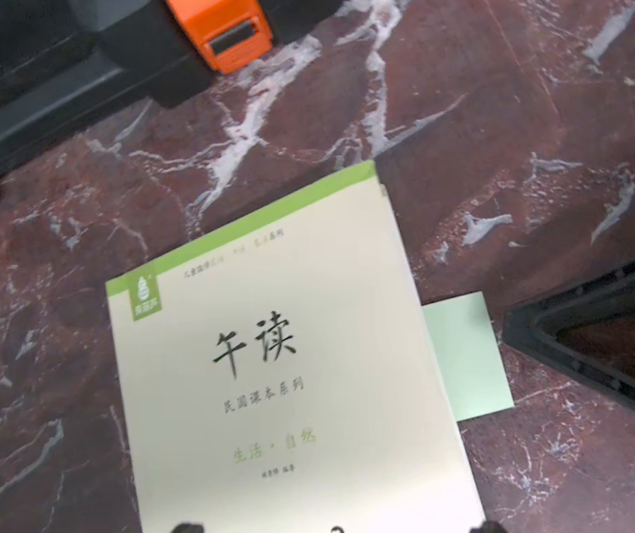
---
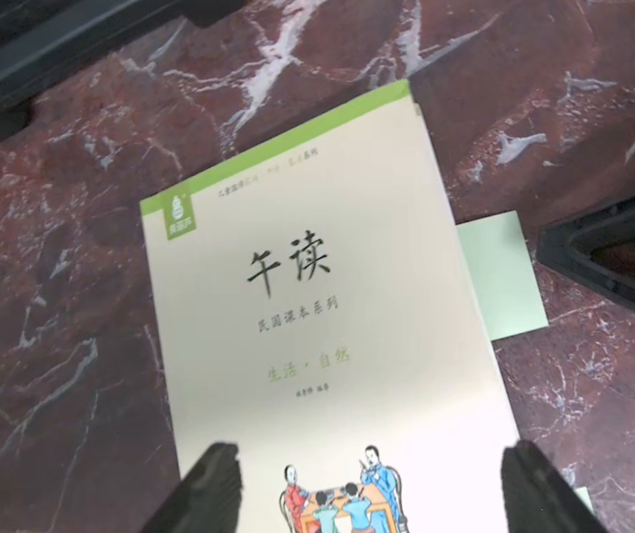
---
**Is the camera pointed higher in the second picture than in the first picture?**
no

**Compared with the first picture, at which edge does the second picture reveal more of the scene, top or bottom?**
bottom

